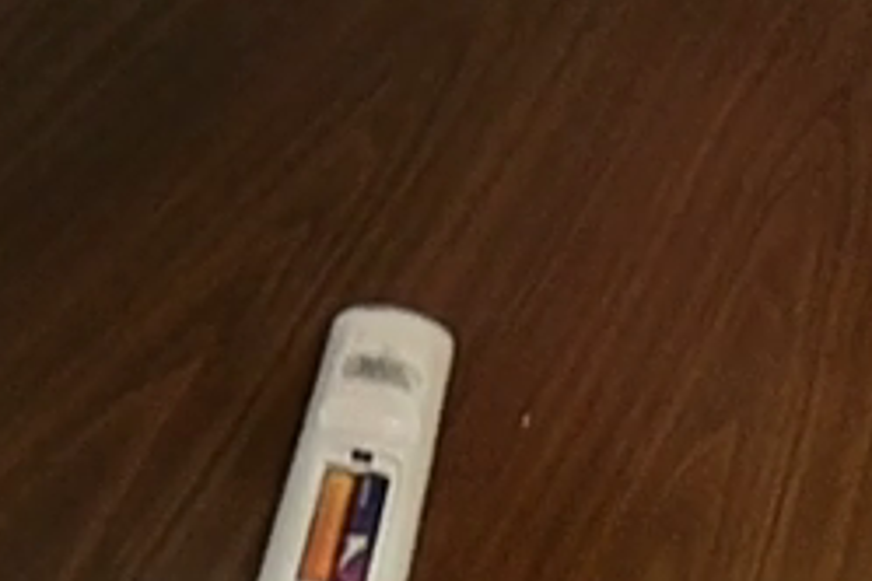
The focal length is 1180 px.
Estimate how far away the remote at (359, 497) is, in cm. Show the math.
Physical size ≈ 4.3 cm
Edge pixels: (289, 480), (418, 512)
Apparent size = √((418 - 289)² + (512 - 480)²) = 133 px
Depth = focal length × physical size / apparent size = 1180 × 4.3 / 133 = 38.2 cm
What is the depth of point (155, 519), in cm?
37.8
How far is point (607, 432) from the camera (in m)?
0.411
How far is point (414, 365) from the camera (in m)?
0.405
